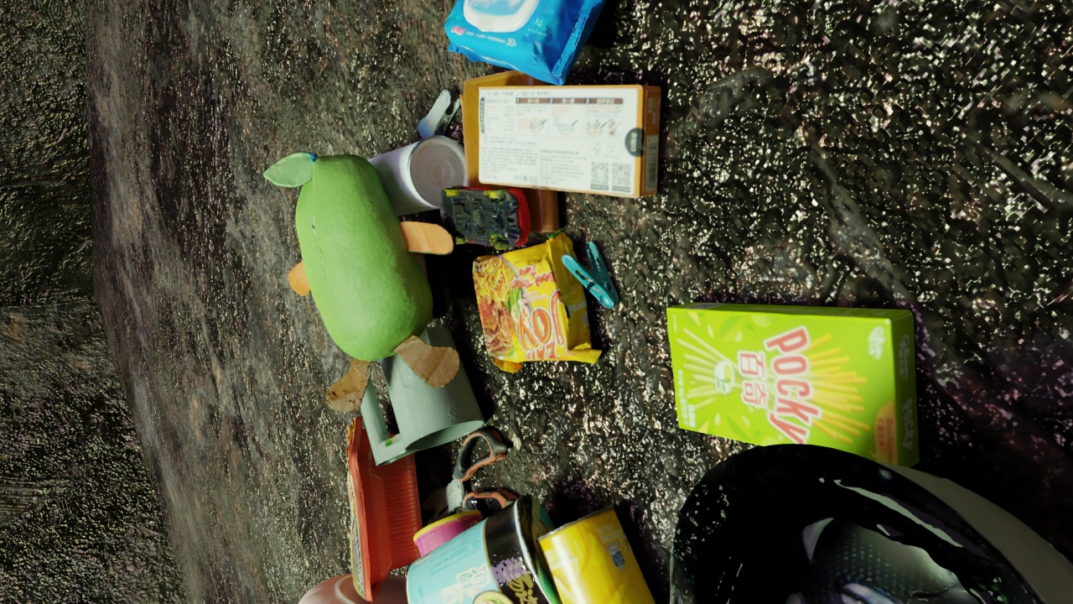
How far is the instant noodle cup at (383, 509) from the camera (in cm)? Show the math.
Edge pixels: (360, 417), (368, 601)
Physical size ≈ 20.8 cm
Size in the image = sqrt((368 - 360)^2 + (601 - 417)^2) = 184 px
Focal length ≈ 770 px
Distance from the camera = focal length * physical size / size in the image = 770 * 20.8 / 184 = 87.0 cm
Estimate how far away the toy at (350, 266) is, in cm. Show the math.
Edge pixels: (289, 155), (358, 409)
Physical size ≈ 24.5 cm
Size in the image = sqrt((358 - 289)^2 + (409 - 155)^2) = 263 px
Distance from the camera = focal length * physical size / size in the image = 770 * 24.5 / 263 = 71.7 cm
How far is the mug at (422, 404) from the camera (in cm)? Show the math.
Edge pixels: (361, 415), (468, 376)
Physical size ≈ 11.5 cm
Size in the image = sqrt((468 - 361)^2 + (415 - 376)^2) = 114 px
Distance from the camera = focal length * physical size / size in the image = 770 * 11.5 / 114 = 77.7 cm
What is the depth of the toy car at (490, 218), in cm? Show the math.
Edge pixels: (441, 218), (530, 218)
Physical size ≈ 7.4 cm
Size in the image = 530 - 441 = 89 px
Distance from the camera = focal length * physical size / size in the image = 770 * 7.4 / 89 = 64.0 cm
